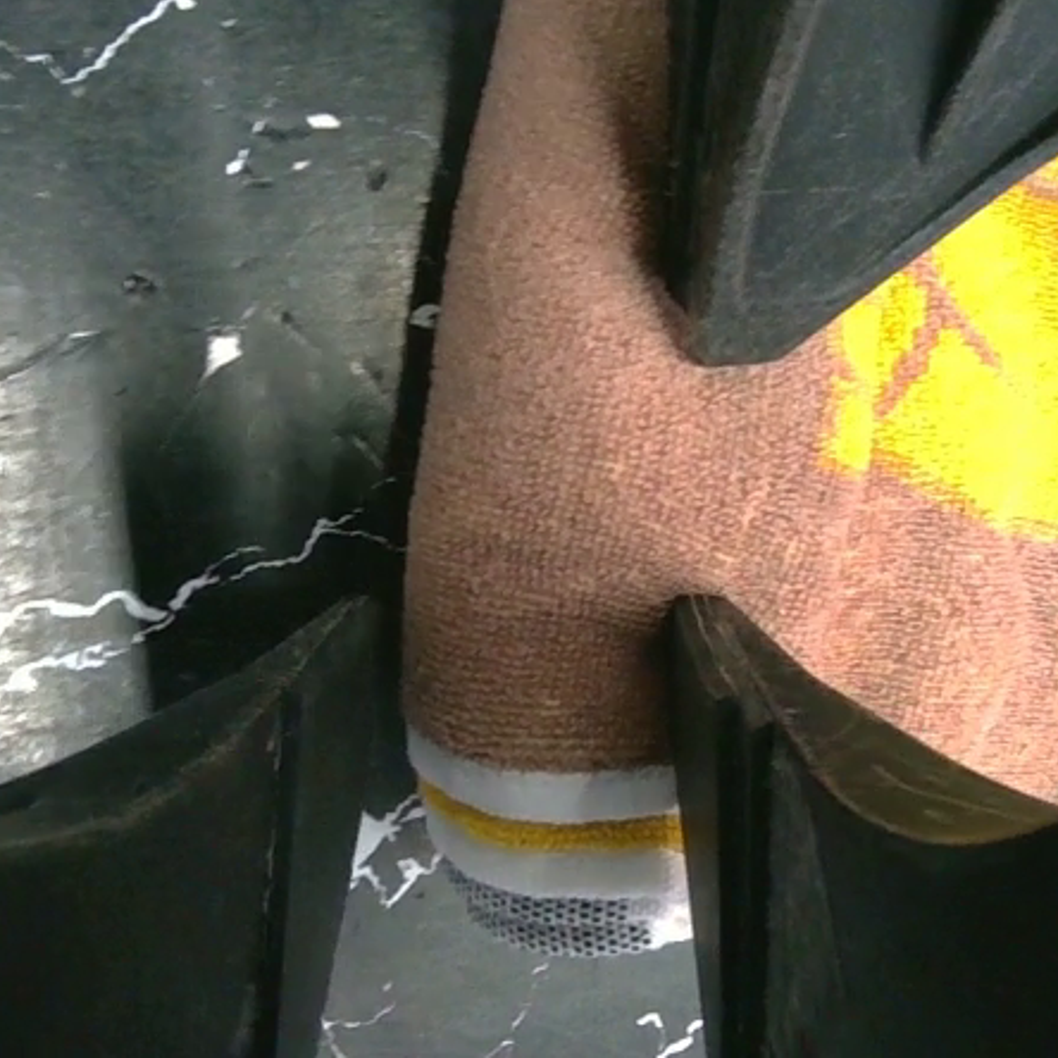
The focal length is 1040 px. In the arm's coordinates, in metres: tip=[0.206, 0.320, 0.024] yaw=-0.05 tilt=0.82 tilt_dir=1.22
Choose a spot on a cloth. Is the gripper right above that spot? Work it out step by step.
Cloth: pixel (961, 492)
Spot straight below the gripper: (523, 615)
Gap right in the image ≈ 0.066 m
Gap up in the image ≈ 0.016 m
Image right, in the arm's axes = (cos(yaw), sin(yaw)) = (cos(-0.05), sin(-0.05)) = (0.999, -0.050)
Image up, in the arm's axes = (-sin(yaw), cos(yaw)) = (0.050, 0.999)
Move = gap right · image right + gap up · image up = 0.066 · (0.999, -0.050) + 0.016 · (0.050, 0.999) = (0.067, 0.013) m
Target = tip + move = (0.206, 0.320) + (0.067, 0.013) = (0.273, 0.333) m
Distance to move = √(0.067² + 0.013²) = 0.068 m
Lined up (within 0.02 m)? 0.068 ≥ 0.02, so no
